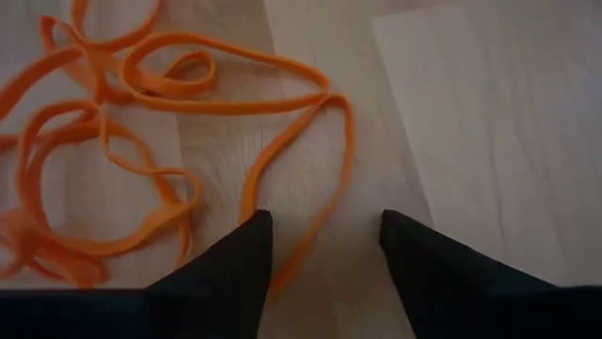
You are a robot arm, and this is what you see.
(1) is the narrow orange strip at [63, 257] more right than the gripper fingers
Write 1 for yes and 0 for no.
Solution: 0
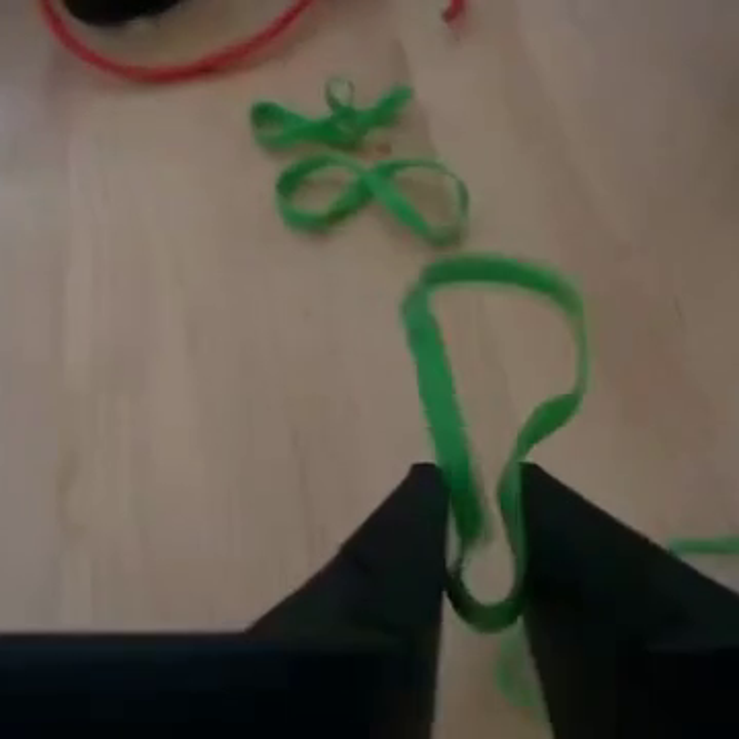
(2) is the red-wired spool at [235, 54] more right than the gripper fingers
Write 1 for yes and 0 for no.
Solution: 0
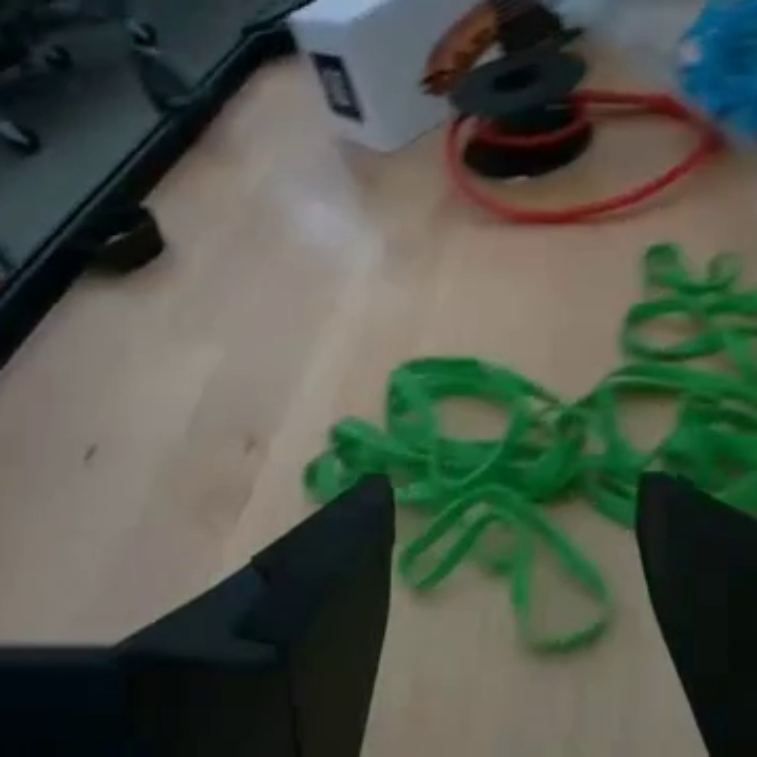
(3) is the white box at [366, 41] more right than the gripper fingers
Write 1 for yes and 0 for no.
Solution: 0
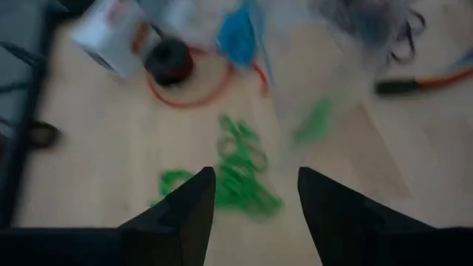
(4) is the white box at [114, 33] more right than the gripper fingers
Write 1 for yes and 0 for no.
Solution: 0
